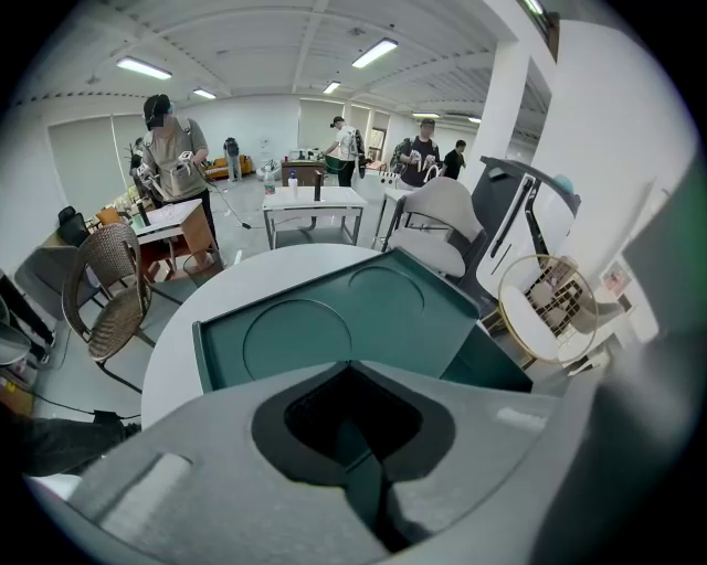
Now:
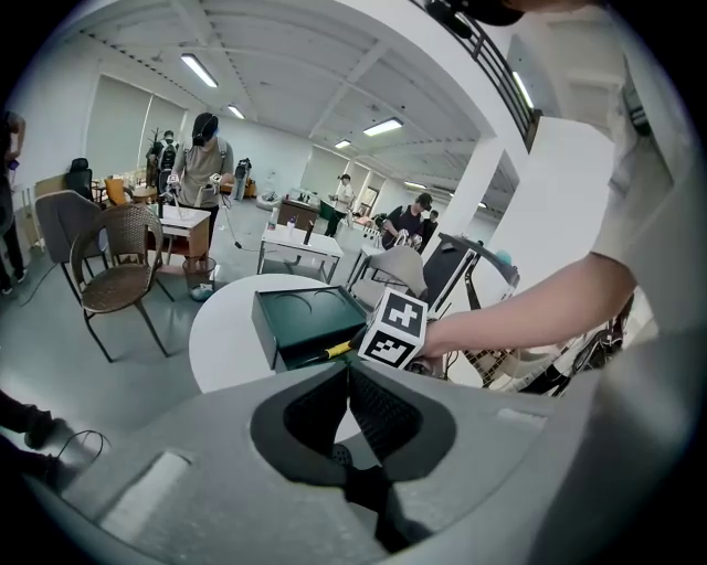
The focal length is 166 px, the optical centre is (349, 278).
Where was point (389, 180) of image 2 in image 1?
[395, 115]
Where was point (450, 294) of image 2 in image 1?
[507, 233]
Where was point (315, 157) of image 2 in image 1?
[305, 111]
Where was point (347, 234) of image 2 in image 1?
[361, 183]
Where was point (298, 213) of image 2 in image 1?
[300, 170]
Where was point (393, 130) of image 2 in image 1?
[387, 55]
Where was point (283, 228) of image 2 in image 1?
[285, 190]
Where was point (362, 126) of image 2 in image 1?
[349, 60]
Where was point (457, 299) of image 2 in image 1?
[518, 239]
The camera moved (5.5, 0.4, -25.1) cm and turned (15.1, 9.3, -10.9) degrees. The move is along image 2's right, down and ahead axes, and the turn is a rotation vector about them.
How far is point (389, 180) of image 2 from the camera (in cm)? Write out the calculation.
Match in image 1: (395, 115)
Lens distortion: too large to triangulate
Depth ≈ 463.4 cm
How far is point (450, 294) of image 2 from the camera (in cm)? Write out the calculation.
Match in image 1: (507, 233)
Lens distortion: too large to triangulate
Depth ≈ 119.5 cm
